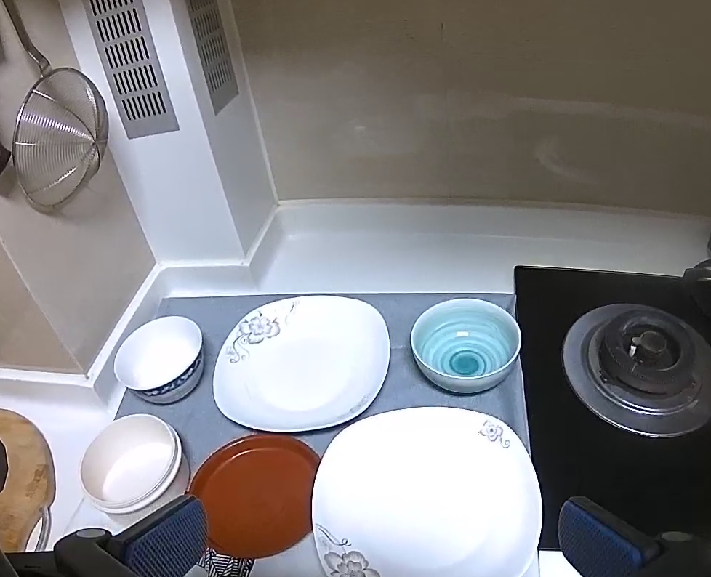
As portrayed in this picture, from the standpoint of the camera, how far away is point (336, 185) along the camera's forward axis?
80.3 centimetres

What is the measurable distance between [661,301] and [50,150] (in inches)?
29.81

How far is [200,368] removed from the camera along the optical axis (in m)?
0.615

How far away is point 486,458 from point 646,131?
1.616 feet

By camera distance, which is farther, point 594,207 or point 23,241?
point 594,207

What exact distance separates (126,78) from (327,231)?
388mm

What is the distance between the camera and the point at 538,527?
0.432m

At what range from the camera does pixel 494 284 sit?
706 millimetres

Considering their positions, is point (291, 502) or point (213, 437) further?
point (213, 437)

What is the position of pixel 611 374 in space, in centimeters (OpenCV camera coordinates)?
(28.5, 9.0, 54.9)

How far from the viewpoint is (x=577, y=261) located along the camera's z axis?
28.29 inches

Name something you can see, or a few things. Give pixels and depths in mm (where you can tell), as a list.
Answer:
- blue band (179, 383)
- cream bowl (133, 472): 535 mm
- teal bowl (466, 344): 618 mm
- round brown plate (255, 492): 508 mm
- black gas hob (649, 364): 530 mm

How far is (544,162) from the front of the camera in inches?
27.98

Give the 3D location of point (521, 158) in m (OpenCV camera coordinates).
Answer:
(0.227, -0.186, 0.715)

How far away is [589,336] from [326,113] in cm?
45.5

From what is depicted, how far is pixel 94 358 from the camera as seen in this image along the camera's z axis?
623 millimetres

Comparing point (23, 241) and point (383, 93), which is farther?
point (383, 93)

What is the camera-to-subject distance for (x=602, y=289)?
2.199ft
